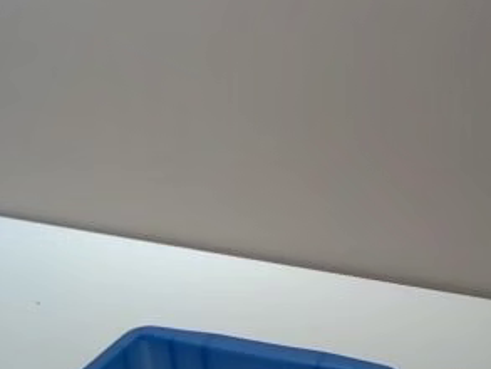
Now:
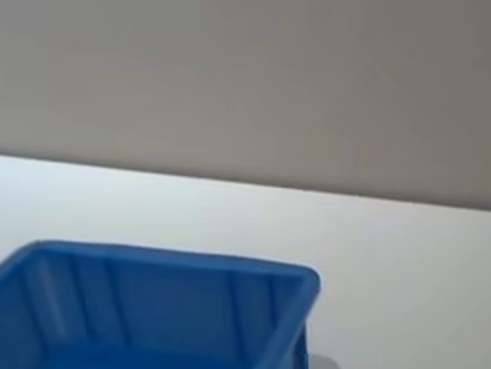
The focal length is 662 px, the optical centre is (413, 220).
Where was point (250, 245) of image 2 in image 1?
[332, 336]
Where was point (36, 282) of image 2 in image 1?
[138, 366]
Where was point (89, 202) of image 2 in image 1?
[184, 286]
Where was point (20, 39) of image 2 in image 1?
[136, 135]
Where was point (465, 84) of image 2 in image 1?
out of view
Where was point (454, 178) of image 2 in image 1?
out of view
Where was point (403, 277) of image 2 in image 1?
out of view
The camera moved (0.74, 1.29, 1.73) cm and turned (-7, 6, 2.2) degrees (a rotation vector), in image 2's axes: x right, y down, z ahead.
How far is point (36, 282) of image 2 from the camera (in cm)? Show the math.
In image 1: (138, 366)
Lens distortion: small
Without the rotation = (138, 366) rotated by (7, -6, -2.2) degrees = (64, 300)
Disparity in x = 64 - 36 = 28 px
Pixels from centre = 64 - 413 = -349 px
Depth = (focal length * move right - pixels from centre * move ahead) / disparity = (662 * 0.74 - (-349) * 1.73) / 28 = (489.88 - (-603.77)) / 28 = 1093.65 / 28 = 39.1 cm
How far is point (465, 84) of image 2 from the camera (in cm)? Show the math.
In image 1: out of view, so can't triangulate
Depth ≈ 54.1 cm
